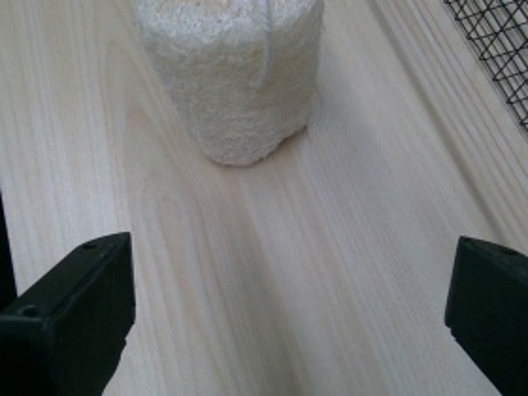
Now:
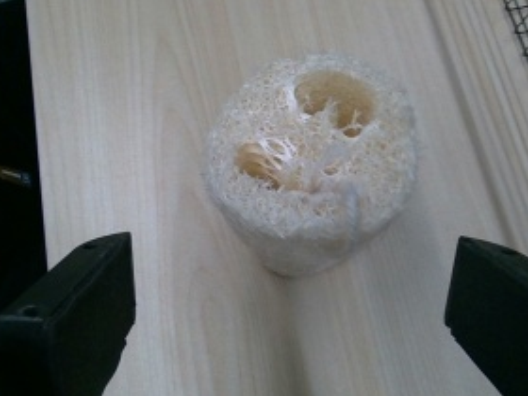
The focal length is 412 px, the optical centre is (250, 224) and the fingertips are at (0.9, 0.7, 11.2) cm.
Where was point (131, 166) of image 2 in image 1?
[78, 94]
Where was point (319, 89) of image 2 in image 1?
out of view
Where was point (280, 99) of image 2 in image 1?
out of view
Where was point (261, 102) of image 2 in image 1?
out of view
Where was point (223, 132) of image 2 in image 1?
out of view
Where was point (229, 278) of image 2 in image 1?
[181, 178]
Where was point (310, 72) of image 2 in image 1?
out of view
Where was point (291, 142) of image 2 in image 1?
out of view
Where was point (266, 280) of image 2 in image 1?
[217, 175]
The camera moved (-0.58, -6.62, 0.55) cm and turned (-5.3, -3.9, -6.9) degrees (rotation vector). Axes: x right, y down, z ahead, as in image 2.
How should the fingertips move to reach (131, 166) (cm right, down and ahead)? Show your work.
Same point in image 1: (78, 94)
Lens distortion: small
Without the rotation = (78, 94) rotated by (5.3, 3.9, 6.9) degrees = (124, 36)
Parallax in y = 36 - 166 = -130 px
Pixels from centre = 36 - 224 = -188 px
Depth = (focal length × move down - pixels from centre × move ahead) / parallax = (412 × (-6.62) - (-188) × 0.55) / (-130) = (-2727.44 - (-103.4)) / (-130) = -2624.04 / (-130) = 20.2 cm
Right of the camera = (x - centre x) × depth / focal length = (131 - 250) × 20.2 / 412 = -5.8 cm
Down from the camera = (y - centre y) × depth / focal length = (166 - 224) × 20.2 / 412 = -2.8 cm
From the fingertips = (right, down, depth) - fingertips = (-5.8, -2.8, 20.2) - (0.9, 0.7, 11.2) = (-6.7, -3.5, 9.0) cm
Between the fingers? no
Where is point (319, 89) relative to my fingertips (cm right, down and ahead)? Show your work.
Same point in image 1: out of view, so can't triangulate
Depth ≈ 12.0 cm
Right of the camera = (x - centre x) × depth / focal length = (319 - 250) × 12.0 / 412 = 2.0 cm
Down from the camera = (y - centre y) × depth / focal length = (89 - 224) × 12.0 / 412 = -3.9 cm
From the fingertips = (right, down, depth) - fingertips = (2.0, -3.9, 12.0) - (0.9, 0.7, 11.2) = (1.1, -4.6, 0.8) cm
Between the fingers? no
